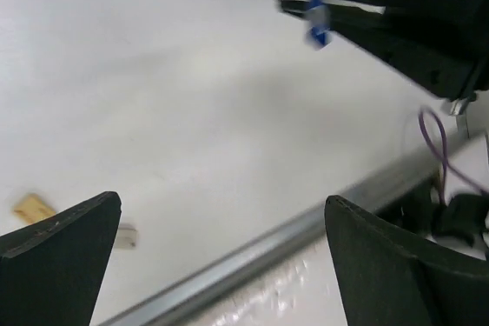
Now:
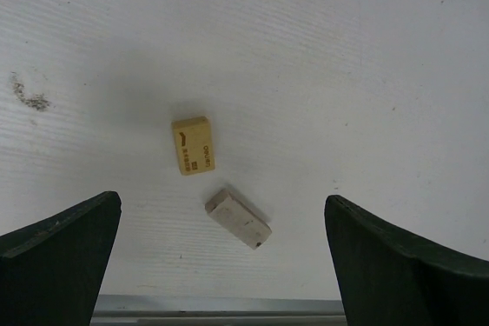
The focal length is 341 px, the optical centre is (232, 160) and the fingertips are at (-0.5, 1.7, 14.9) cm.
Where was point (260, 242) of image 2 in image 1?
[133, 242]
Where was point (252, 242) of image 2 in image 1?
[126, 245]
